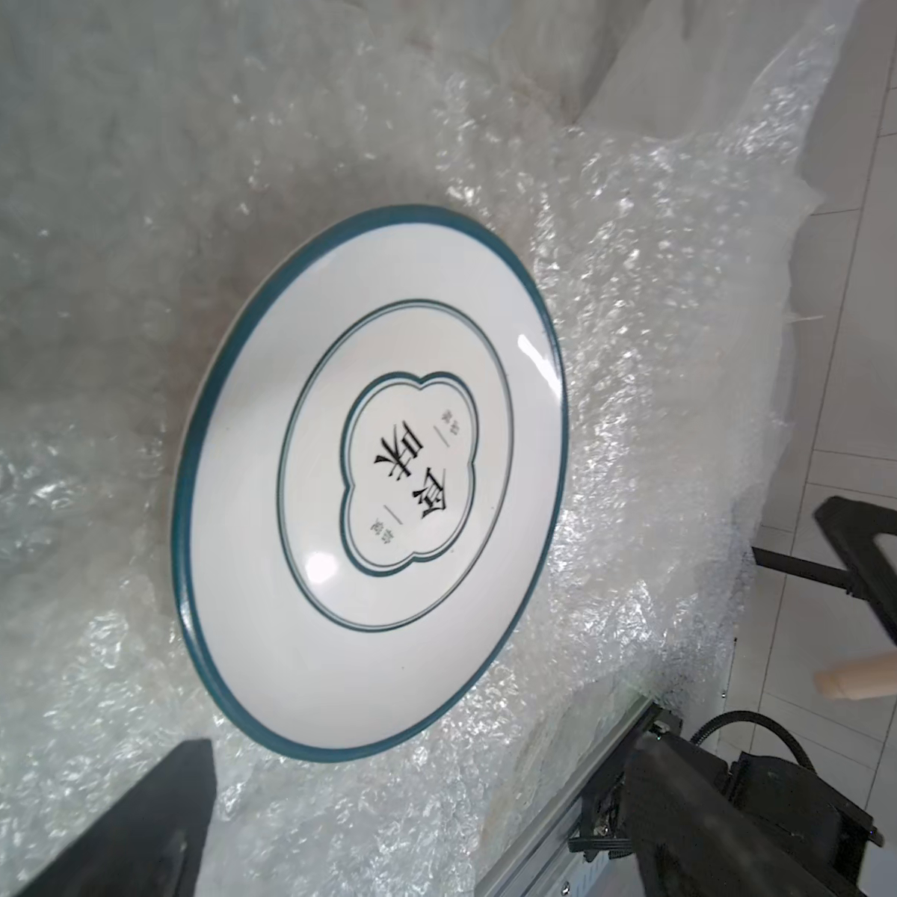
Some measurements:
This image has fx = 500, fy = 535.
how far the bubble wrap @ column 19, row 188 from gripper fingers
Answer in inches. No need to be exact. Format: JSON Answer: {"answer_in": 5}
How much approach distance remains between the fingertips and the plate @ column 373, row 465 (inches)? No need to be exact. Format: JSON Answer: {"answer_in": 4}
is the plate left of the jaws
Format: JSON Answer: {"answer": true}
